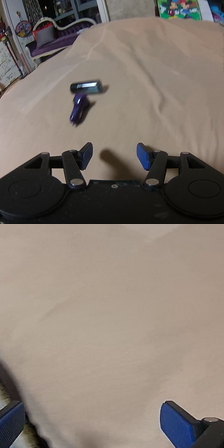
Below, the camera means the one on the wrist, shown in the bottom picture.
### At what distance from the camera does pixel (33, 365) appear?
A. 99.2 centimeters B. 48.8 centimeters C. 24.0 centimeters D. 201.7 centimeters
C

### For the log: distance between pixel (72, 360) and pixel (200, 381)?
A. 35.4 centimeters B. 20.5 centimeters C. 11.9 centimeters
C

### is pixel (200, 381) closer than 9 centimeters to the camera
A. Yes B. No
B

